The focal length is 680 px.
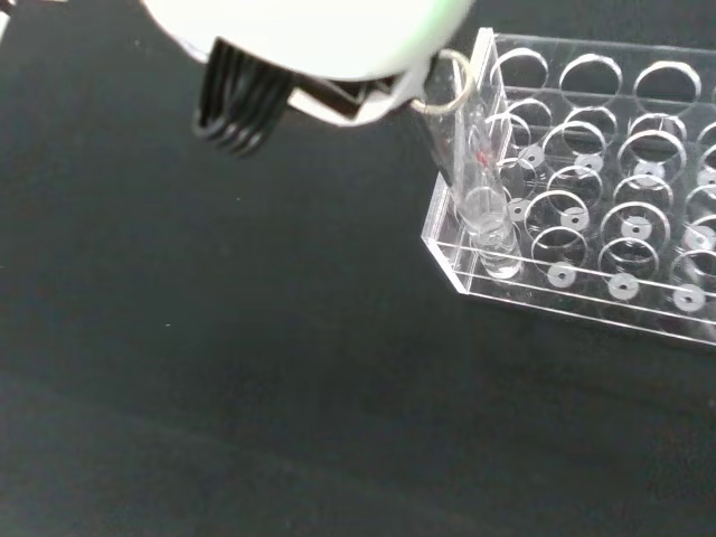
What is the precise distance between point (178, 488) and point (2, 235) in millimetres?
184

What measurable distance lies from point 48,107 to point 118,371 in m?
0.170

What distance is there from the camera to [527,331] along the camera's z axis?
292 mm

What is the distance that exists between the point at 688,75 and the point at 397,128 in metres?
0.129

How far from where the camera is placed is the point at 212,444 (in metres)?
0.322

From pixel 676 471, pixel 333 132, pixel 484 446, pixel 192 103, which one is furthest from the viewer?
pixel 192 103

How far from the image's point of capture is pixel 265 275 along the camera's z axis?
336mm

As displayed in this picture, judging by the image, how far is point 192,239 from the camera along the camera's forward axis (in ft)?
1.159

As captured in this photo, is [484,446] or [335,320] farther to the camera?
[335,320]

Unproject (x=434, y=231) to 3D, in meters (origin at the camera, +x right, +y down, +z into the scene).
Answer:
(0.025, -0.013, 0.237)

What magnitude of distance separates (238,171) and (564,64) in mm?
167

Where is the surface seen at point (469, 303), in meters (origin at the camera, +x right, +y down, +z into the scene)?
(0.048, 0.015, 0.303)

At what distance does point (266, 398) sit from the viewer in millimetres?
319

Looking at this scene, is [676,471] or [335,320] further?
[335,320]

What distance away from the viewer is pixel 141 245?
362 millimetres

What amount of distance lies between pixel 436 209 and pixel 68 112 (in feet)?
0.864

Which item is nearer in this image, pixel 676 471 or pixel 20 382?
pixel 676 471

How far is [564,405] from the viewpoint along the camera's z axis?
28.1cm

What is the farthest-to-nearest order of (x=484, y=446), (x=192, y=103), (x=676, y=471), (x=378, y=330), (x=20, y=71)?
(x=20, y=71)
(x=192, y=103)
(x=378, y=330)
(x=484, y=446)
(x=676, y=471)

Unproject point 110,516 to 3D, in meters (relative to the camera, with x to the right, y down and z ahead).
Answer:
(-0.119, 0.117, 0.327)

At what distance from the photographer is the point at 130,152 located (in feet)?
1.244

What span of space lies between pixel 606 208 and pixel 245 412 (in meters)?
0.186

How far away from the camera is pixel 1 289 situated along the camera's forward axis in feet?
1.254
